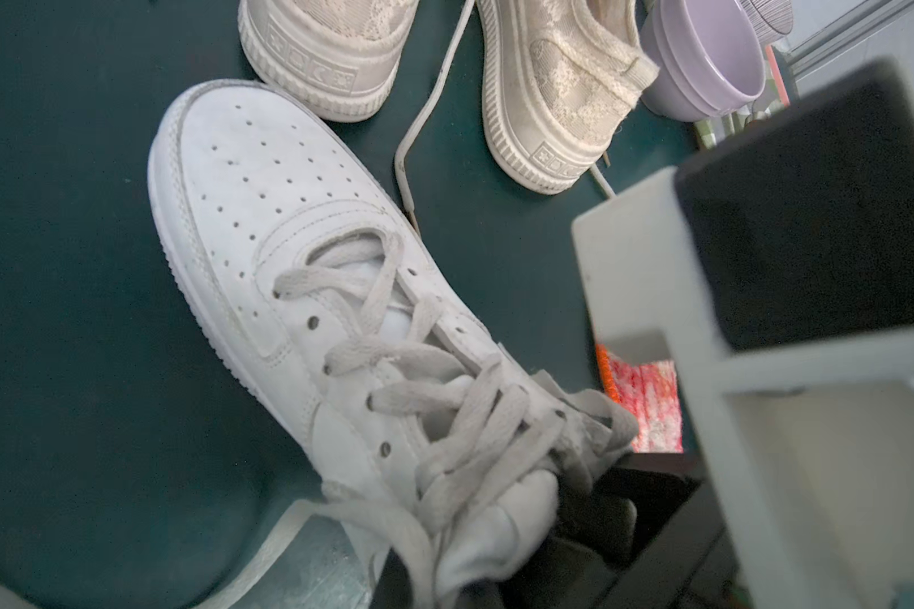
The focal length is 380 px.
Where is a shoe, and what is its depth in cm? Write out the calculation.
Location: (321, 48)
Edge pixels: (249, 61), (398, 61)
Apparent size = 398 - 249 = 149 px
Physical size ≈ 7.0 cm
Depth = focal length * physical size / apparent size = 380 * 7.0 / 149 = 17.9 cm
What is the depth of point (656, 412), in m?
0.251
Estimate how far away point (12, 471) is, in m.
0.125
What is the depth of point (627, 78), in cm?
19.7
